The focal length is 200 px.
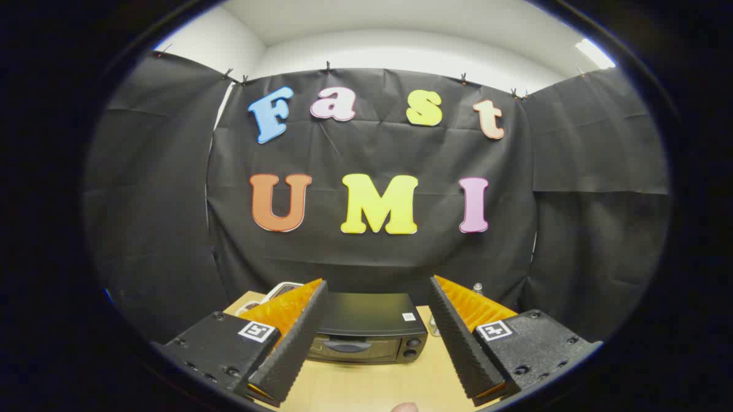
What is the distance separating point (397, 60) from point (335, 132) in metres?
0.704

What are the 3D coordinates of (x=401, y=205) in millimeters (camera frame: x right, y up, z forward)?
(159, 3, 883)

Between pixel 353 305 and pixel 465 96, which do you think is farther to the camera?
pixel 465 96

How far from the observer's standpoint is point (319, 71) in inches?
34.66

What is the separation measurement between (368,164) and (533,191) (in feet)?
3.124

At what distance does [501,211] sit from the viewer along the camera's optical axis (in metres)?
0.851

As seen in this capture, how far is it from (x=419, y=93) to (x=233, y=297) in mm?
1637

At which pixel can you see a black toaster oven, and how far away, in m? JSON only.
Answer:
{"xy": [368, 327], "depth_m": 0.396}

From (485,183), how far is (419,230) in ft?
1.433

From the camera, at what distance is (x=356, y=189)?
88.2cm

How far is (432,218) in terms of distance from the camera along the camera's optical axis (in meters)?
0.873

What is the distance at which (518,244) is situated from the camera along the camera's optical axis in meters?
0.813

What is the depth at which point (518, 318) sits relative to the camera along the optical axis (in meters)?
0.057

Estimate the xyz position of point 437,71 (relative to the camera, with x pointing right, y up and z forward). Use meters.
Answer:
(0.419, 0.955, 0.878)

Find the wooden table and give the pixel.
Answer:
[373, 389]

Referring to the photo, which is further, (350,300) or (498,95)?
(498,95)

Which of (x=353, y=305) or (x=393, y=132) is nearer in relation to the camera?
(x=353, y=305)

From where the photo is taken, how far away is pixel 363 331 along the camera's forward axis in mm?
379

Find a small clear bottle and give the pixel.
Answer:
[478, 287]

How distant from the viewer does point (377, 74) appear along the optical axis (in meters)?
0.883
